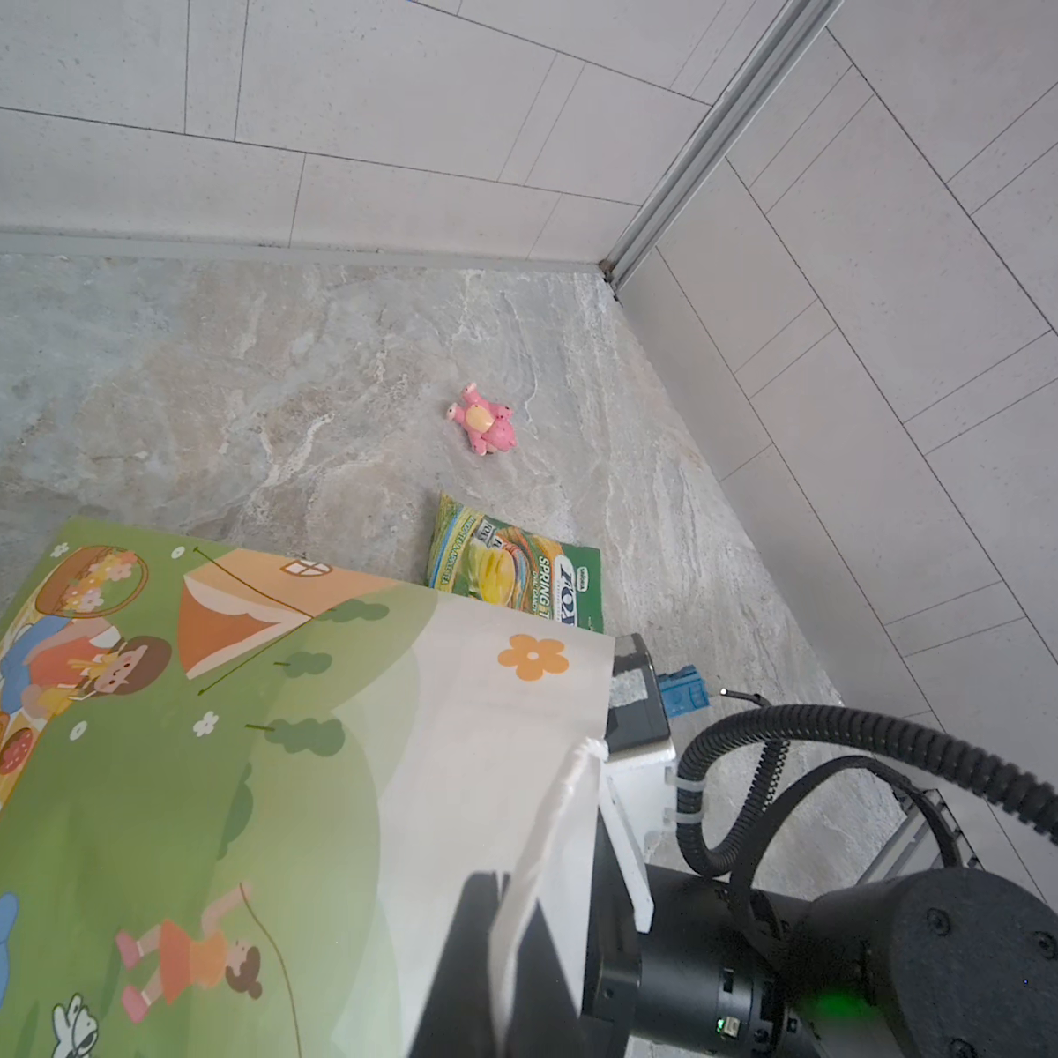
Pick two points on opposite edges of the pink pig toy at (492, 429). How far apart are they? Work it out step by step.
True span ≈ 6.5 cm
Edge pixels: (456, 404), (514, 445)
Span in pixels = √((514 - 456)² + (445 - 404)²) = 71 px
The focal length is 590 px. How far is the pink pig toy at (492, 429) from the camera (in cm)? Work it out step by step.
Distance = focal length × true span / span in pixels = 590 × 6.5 / 71 = 54.0 cm
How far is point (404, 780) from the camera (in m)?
0.17
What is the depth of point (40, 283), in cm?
41.8
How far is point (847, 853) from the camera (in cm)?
56.1
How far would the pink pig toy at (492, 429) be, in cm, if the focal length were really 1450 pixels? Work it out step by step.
Distance = focal length × true span / span in pixels = 1450 × 6.5 / 71 = 132.7 cm
